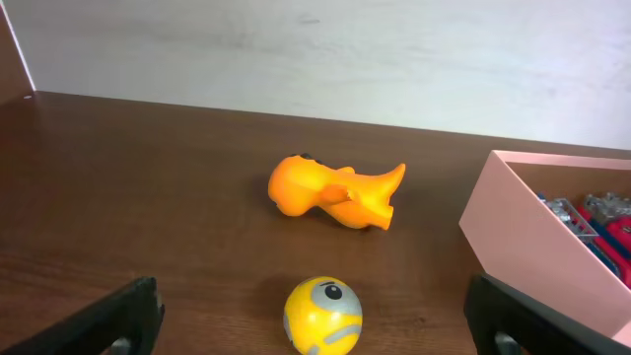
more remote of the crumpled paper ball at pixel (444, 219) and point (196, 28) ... no crumpled paper ball visible
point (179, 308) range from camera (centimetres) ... 26.1
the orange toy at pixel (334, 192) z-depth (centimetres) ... 32.6
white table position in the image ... not in this picture
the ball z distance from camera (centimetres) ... 21.7
